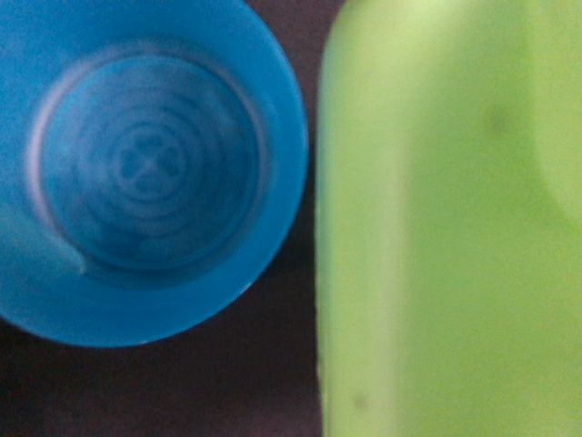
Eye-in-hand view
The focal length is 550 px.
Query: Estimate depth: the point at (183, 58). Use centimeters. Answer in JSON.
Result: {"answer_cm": 21.3}
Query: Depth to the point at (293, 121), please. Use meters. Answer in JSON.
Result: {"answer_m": 0.174}
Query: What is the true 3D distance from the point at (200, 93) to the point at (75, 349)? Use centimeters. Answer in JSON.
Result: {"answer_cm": 11.0}
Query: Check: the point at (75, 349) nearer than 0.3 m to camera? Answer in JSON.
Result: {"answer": true}
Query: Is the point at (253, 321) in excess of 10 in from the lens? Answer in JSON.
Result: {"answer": false}
